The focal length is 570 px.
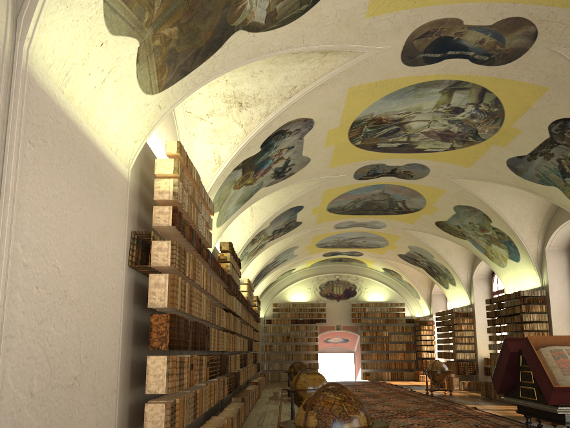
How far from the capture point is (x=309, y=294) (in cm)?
3716

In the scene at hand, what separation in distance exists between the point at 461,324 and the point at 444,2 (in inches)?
796

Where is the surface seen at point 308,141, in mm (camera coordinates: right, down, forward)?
(589, -1788, 14338)

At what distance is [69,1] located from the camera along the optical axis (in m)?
5.03

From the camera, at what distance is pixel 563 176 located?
49.6 ft

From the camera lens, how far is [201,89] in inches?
430

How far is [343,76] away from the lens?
1145cm

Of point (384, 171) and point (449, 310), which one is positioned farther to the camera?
point (449, 310)

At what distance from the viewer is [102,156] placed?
6.57m

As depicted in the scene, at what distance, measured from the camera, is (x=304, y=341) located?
117 ft

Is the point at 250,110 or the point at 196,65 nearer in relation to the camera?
the point at 196,65

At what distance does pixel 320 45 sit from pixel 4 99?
21.0 ft

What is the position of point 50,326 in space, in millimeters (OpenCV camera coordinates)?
(-2068, 991, 5055)

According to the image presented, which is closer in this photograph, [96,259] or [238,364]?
[96,259]

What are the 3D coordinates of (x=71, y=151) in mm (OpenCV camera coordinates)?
(-2070, -602, 5621)

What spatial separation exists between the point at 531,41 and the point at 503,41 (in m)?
0.50

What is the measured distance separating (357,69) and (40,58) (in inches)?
294

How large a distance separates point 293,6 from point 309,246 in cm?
2179

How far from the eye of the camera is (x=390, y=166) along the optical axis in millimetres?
18031

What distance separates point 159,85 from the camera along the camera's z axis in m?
7.47

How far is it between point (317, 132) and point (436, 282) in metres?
19.6

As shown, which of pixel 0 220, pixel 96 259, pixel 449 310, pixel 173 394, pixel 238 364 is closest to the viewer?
pixel 0 220

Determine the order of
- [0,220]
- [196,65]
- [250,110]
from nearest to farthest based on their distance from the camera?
[0,220]
[196,65]
[250,110]
